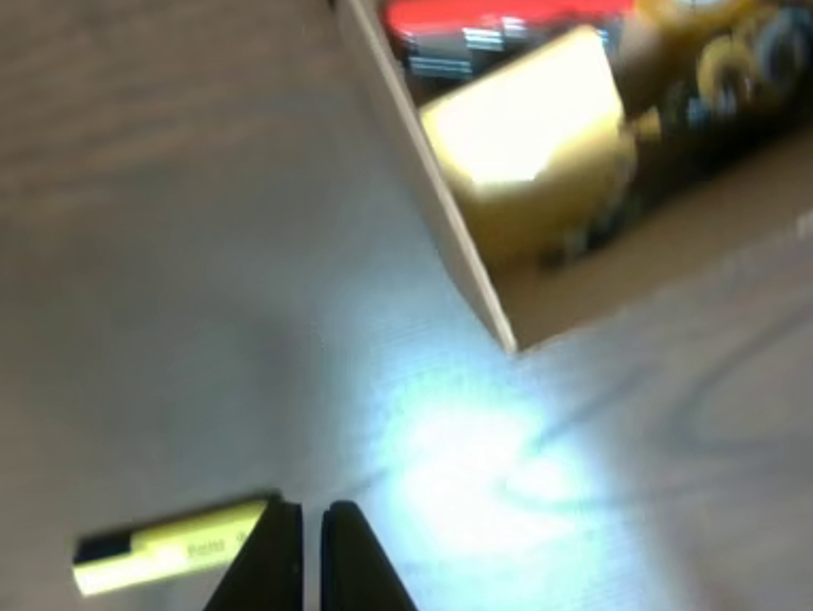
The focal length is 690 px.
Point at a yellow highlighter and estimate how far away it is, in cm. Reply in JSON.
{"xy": [181, 546], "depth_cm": 35.7}
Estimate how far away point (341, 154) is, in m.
0.316
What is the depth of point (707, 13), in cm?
28.4
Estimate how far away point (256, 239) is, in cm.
32.7
